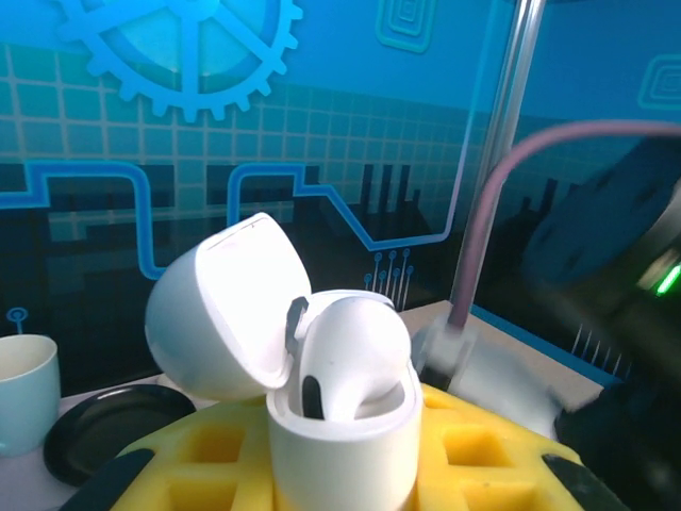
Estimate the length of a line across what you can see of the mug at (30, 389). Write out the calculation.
True size ≈ 12.0 cm
Endpoints: (30, 334), (30, 450)
Size in the image = 450 - 334 = 116 px
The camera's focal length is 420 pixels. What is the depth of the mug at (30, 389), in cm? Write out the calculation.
Distance from the camera = focal length * true size / size in the image = 420 * 12.0 / 116 = 43.4 cm
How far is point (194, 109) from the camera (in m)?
0.500
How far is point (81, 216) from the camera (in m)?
0.466
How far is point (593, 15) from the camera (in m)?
0.687
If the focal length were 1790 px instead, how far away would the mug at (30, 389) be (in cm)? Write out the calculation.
Distance from the camera = focal length * true size / size in the image = 1790 * 12.0 / 116 = 185.2 cm
